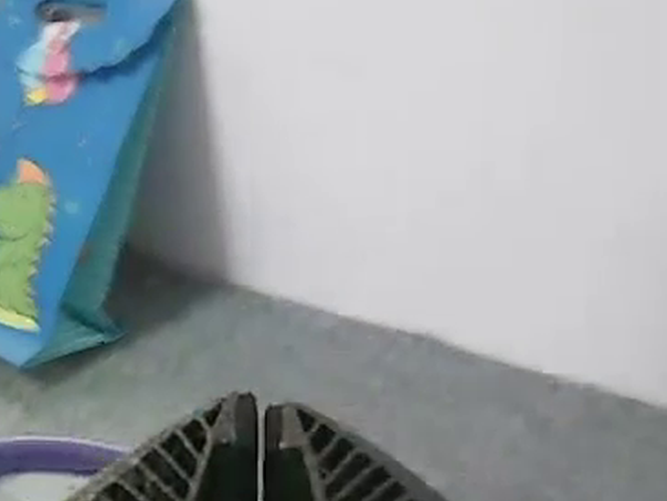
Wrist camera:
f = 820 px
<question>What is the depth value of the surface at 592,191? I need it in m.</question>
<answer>0.44</answer>
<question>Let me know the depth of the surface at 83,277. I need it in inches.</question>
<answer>21</answer>
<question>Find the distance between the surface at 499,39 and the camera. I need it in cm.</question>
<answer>44</answer>
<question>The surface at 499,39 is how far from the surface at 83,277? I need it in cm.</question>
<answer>30</answer>
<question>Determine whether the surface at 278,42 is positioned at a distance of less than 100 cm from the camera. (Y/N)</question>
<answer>Y</answer>
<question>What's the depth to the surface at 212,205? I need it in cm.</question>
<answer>62</answer>
